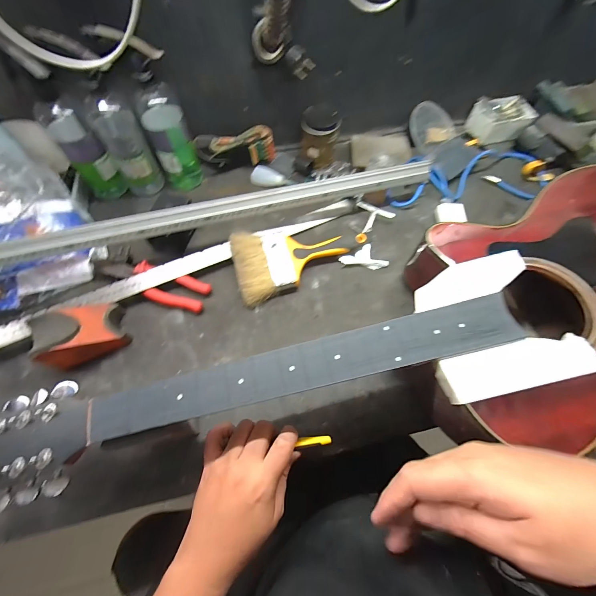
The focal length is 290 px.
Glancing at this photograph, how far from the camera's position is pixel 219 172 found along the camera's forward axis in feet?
1.994

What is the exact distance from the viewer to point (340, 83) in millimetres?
539

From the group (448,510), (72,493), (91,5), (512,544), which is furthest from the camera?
(91,5)

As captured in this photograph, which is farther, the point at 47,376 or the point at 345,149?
the point at 345,149

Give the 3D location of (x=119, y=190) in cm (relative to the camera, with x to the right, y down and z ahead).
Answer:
(-35.2, -21.3, 56.9)

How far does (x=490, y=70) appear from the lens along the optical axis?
619 mm

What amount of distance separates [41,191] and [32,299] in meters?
0.171

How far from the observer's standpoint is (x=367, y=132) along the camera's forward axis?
621 millimetres

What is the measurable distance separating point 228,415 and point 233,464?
3.31 inches

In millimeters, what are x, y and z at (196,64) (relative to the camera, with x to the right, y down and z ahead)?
(-157, -359, 445)

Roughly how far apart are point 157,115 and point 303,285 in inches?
14.00

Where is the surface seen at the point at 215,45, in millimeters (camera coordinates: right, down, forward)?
(-127, -387, 443)

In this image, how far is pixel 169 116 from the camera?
46.6cm

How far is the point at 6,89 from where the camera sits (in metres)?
0.424

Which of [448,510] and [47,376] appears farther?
[47,376]

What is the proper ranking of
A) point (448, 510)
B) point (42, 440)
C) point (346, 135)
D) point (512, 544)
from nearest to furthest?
point (512, 544)
point (448, 510)
point (42, 440)
point (346, 135)

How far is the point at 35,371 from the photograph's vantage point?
0.414 meters

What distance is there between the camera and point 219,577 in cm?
27.4

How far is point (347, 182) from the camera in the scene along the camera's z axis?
49.2 cm

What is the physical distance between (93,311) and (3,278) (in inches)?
5.76

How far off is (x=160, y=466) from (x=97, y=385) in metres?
0.153

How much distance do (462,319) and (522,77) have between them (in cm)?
66.5

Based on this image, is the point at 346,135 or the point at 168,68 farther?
the point at 346,135
